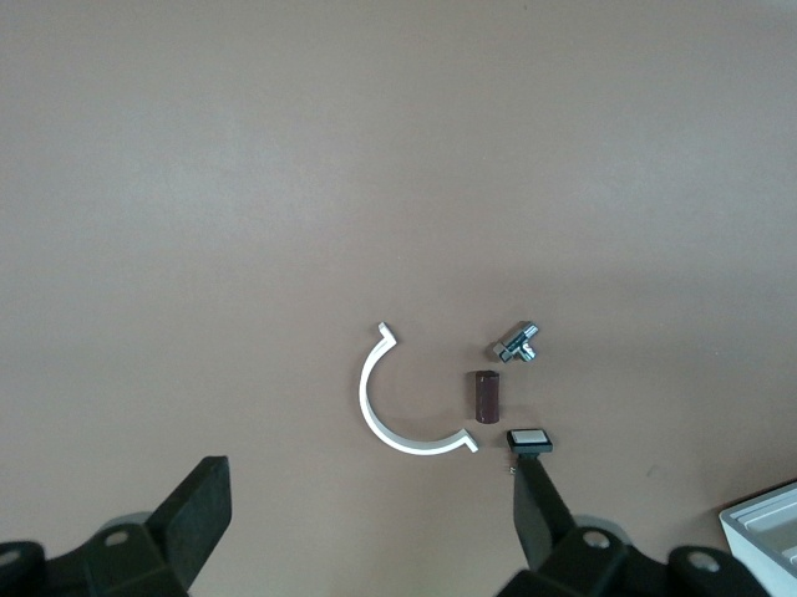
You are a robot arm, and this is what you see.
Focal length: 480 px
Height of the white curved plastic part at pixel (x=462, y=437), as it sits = 0.9 in
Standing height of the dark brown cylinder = 1.2 in
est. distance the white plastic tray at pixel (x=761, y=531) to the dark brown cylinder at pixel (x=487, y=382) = 16.5 in
